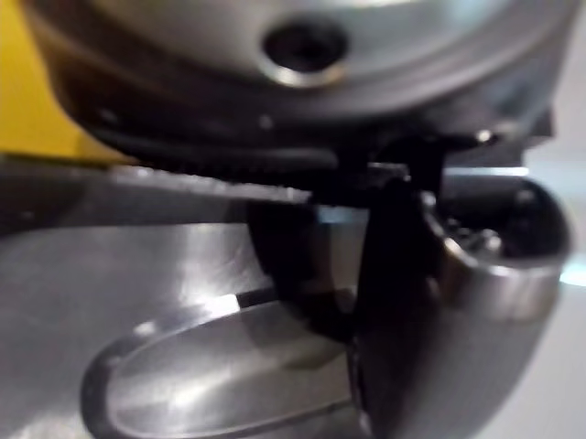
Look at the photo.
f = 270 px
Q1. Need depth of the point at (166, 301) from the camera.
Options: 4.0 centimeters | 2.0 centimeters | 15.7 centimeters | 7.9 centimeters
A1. 7.9 centimeters

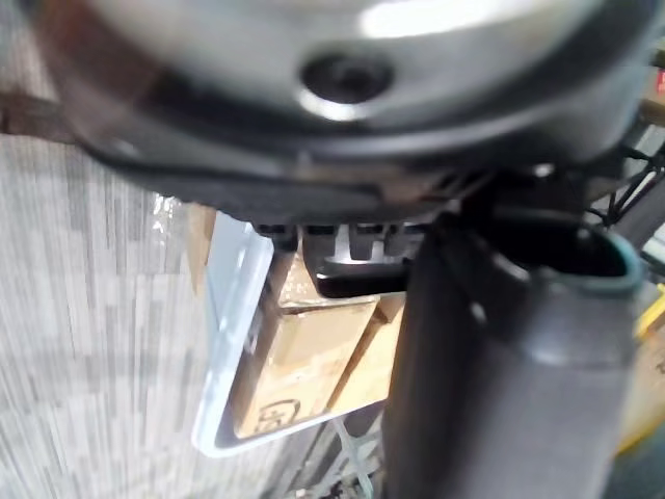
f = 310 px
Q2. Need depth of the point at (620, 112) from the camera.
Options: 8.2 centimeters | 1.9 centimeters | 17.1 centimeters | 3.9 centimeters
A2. 3.9 centimeters

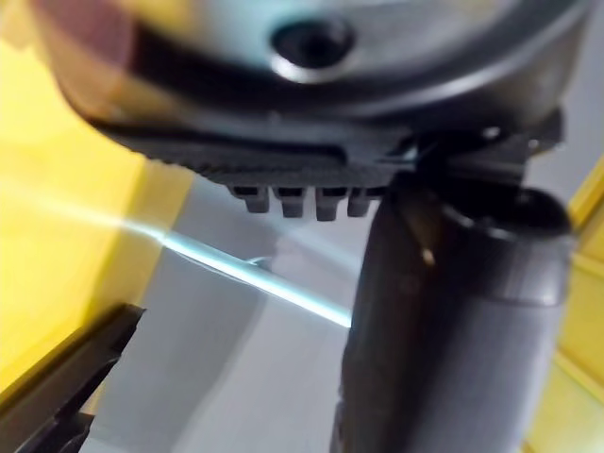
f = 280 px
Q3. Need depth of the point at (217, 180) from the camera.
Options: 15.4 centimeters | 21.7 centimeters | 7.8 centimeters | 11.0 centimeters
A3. 7.8 centimeters

